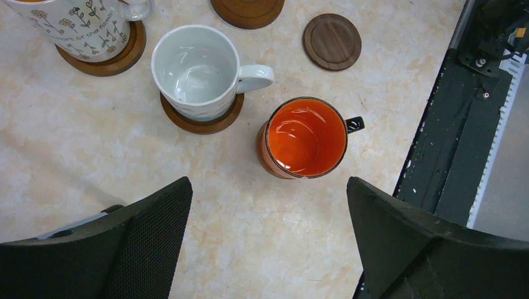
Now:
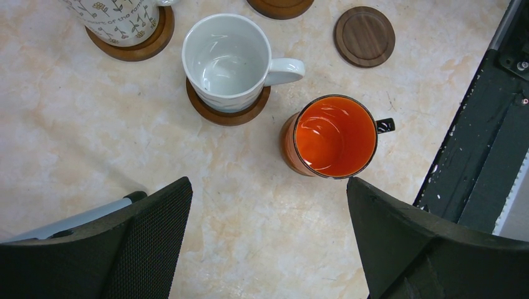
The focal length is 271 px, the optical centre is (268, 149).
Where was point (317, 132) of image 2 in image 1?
[293, 135]
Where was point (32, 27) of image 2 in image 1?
out of view
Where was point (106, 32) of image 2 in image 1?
[75, 48]
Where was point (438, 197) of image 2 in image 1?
[414, 191]
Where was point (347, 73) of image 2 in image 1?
[318, 77]
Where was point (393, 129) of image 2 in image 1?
[362, 127]
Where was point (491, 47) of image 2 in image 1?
[451, 46]
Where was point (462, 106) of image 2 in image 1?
[429, 103]
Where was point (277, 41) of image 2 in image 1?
[249, 50]
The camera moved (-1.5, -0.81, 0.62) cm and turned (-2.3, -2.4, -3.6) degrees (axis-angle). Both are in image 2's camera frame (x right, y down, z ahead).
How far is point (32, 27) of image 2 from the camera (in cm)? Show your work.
Same point in image 1: out of view, so can't triangulate
Estimated depth ≈ 34.0 cm
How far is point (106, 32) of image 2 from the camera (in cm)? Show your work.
Same point in image 1: (75, 48)
Lens distortion: small
With the camera's turn undone = (75, 48) rotated by (2.3, 2.4, 3.6) degrees = (96, 27)
Shift in x = 96 - 106 = -10 px
Pixels from centre = 96 - 268 = -172 px
Depth = (focal length · move right - pixels from centre · move ahead) / shift = (271 · (-1.5) - (-172) · 0.62) / (-10) = (-406.5 - (-106.64)) / (-10) = -299.86 / (-10) = 30.0 cm
